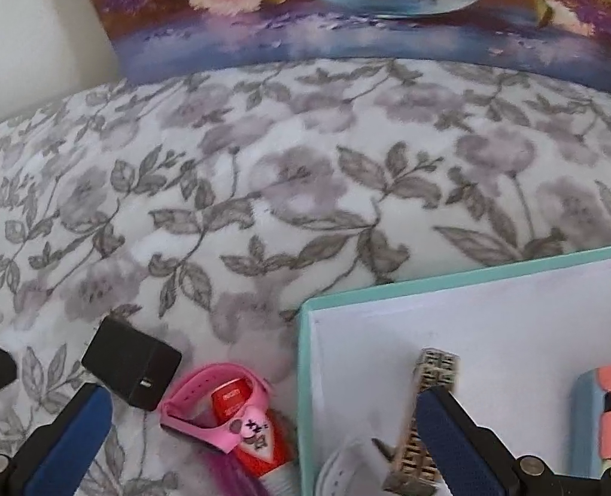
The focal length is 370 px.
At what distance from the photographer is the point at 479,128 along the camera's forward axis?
0.877ft

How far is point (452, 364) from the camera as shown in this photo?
0.17 metres

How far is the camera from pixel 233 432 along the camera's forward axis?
155 mm

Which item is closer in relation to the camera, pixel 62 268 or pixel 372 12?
pixel 62 268

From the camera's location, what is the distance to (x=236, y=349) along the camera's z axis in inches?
8.33

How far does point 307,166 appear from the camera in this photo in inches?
10.72

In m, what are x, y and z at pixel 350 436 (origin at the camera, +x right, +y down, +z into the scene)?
(0.026, 0.099, 0.176)

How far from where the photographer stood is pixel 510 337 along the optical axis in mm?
187

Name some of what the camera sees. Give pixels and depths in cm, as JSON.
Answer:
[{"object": "purple comb", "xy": [247, 494], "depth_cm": 16.1}, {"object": "black charger block", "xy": [131, 363], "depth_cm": 18.6}, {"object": "patterned strap", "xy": [410, 461], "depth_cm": 12.7}, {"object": "teal-rimmed white tray", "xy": [305, 395], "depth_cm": 16.6}, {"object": "pink watch", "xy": [222, 437], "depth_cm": 15.5}]

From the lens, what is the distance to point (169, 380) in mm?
204

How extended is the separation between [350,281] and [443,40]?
262mm

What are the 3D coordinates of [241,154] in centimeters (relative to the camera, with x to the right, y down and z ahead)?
(-5.1, -7.6, 28.9)

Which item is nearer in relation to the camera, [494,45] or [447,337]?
[447,337]

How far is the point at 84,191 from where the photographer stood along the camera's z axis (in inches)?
12.12

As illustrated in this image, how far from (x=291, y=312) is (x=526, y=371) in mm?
147

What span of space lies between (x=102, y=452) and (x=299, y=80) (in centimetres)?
35.1

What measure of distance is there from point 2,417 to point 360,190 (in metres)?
0.34

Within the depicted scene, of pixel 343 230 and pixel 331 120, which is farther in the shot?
pixel 331 120
